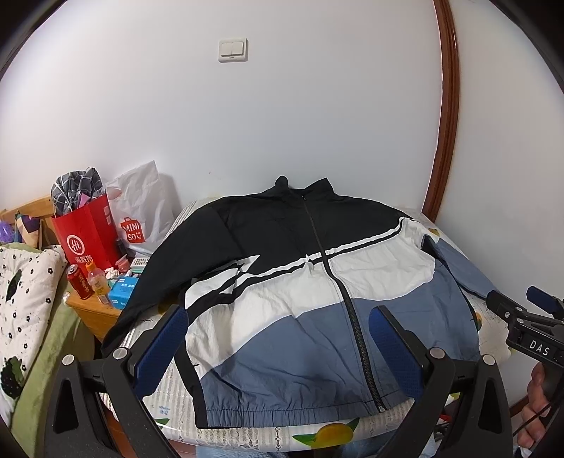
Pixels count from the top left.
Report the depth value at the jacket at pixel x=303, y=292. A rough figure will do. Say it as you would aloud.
fourteen inches
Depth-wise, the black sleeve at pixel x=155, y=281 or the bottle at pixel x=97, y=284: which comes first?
the black sleeve
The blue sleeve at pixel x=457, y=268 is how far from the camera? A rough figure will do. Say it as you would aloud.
fifteen inches
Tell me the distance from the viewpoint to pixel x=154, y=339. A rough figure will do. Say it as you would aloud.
three inches
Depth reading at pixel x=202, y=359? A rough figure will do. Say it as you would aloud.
nine inches
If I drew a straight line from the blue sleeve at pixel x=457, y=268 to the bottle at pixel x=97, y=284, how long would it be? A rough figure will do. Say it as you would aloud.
thirty-seven inches
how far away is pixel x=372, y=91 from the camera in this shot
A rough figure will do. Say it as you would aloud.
twenty inches
